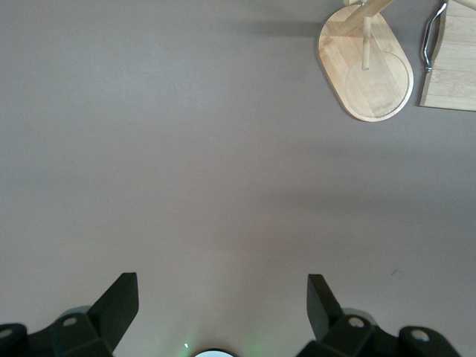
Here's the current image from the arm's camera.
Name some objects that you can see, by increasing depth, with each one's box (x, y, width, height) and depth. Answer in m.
wooden board with handle: [420, 0, 56, 111]; 0.529 m
wooden board with handle: [318, 5, 96, 117]; 0.543 m

